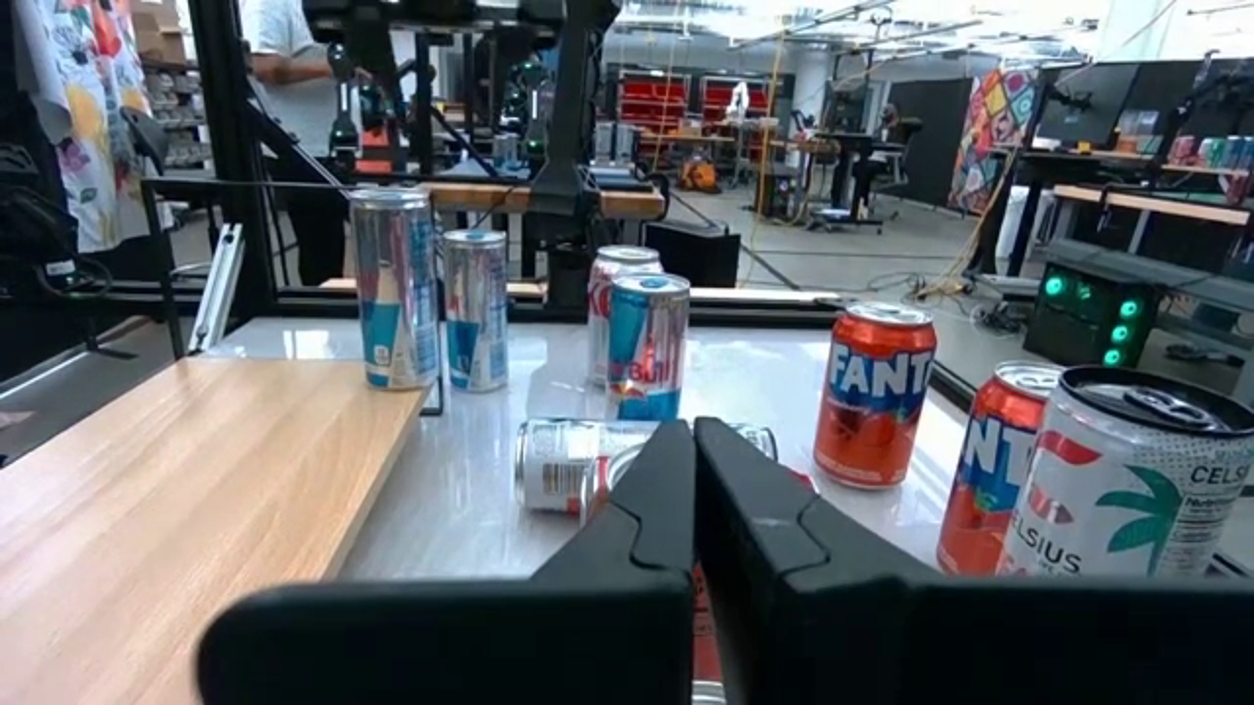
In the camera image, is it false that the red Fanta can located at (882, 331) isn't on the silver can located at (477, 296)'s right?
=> yes
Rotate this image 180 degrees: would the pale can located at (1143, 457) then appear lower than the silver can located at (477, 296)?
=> no
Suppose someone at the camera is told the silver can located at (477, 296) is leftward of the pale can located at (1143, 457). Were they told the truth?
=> yes
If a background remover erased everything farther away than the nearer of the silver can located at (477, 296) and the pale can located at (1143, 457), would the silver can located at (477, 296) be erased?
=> yes
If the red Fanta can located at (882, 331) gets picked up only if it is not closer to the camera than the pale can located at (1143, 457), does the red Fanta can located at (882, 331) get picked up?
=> yes
